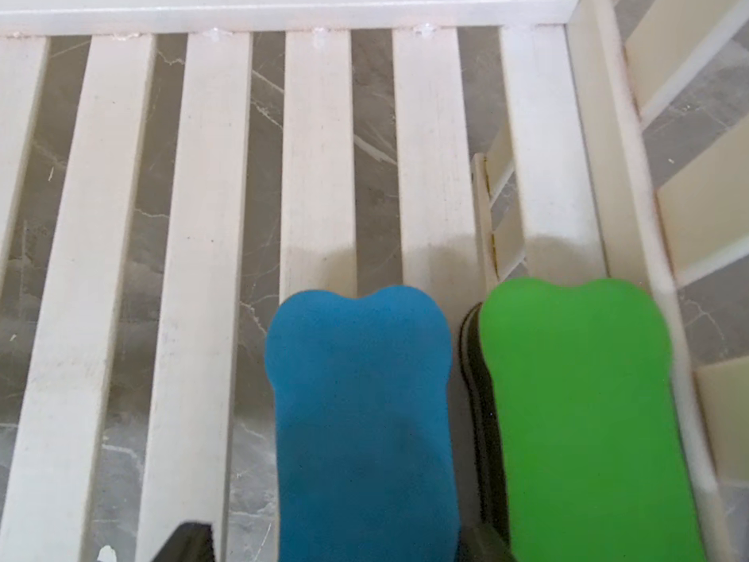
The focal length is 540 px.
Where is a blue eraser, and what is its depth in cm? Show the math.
Location: (358, 358)
Edges: (279, 498), (455, 494)
Size in the image = √((455 - 279)² + (498 - 494)²) = 176 px
Real size ≈ 3.4 cm
Depth = focal length · real size / size in the image = 540 · 3.4 / 176 = 10.4 cm
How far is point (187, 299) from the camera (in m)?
0.137
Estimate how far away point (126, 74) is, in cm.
15.9
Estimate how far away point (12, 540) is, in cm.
12.0
